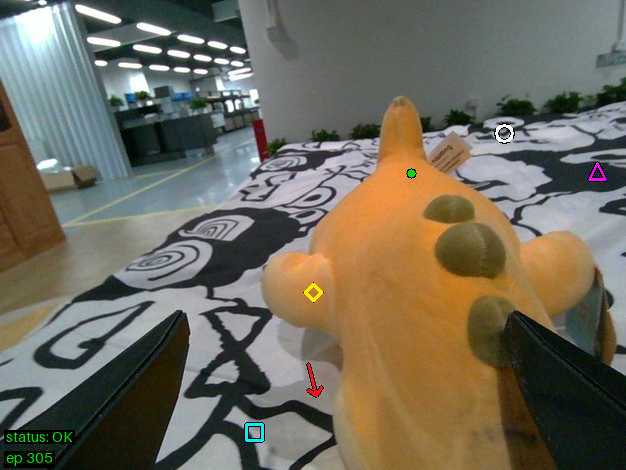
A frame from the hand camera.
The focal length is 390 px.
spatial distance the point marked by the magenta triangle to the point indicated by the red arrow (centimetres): 57
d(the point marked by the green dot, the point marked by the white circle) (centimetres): 93
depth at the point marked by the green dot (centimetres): 22
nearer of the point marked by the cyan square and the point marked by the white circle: point marked by the cyan square
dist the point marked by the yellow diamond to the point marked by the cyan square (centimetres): 9
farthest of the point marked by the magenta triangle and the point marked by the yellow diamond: point marked by the magenta triangle
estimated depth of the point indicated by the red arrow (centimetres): 24
